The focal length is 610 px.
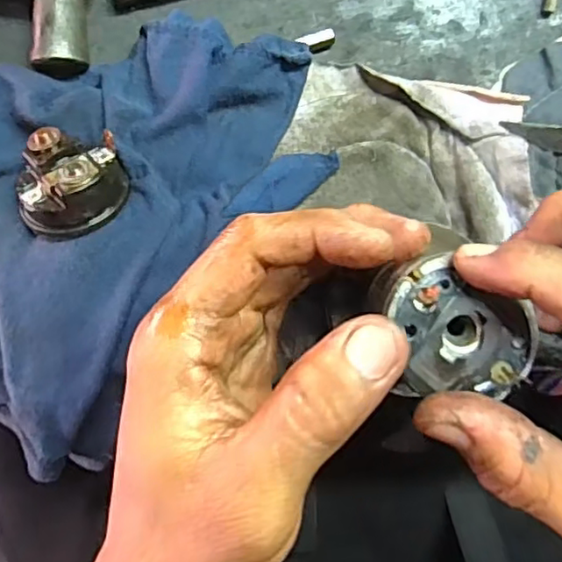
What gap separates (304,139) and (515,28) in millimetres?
128

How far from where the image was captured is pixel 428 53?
0.30 metres

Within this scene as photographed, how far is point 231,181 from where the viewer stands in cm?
28.0

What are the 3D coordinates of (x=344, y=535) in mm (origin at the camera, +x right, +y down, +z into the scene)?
(46, 183, 494)

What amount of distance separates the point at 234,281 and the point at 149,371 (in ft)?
0.13

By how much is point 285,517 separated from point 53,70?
221 mm

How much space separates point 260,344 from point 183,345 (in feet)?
0.19

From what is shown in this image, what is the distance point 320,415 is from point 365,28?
20.7 cm

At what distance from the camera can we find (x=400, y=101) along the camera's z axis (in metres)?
0.29

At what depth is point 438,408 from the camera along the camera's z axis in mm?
191

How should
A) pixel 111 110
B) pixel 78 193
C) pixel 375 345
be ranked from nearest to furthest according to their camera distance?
pixel 375 345, pixel 78 193, pixel 111 110

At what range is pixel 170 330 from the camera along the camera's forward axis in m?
0.20

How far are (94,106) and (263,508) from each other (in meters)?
0.19

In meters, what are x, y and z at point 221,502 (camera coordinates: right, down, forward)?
(-0.017, 0.059, 0.182)

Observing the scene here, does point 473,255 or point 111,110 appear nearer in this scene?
point 473,255

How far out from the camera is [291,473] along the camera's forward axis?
178 mm

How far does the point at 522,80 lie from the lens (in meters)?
0.29

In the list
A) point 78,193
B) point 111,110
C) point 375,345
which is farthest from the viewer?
point 111,110

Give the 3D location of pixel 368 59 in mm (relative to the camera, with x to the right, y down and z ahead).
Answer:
(45, -113, 295)

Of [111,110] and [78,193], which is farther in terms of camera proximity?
[111,110]

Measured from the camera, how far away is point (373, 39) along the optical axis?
0.30 meters

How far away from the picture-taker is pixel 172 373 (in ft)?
0.64

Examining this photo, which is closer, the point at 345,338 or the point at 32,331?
the point at 345,338
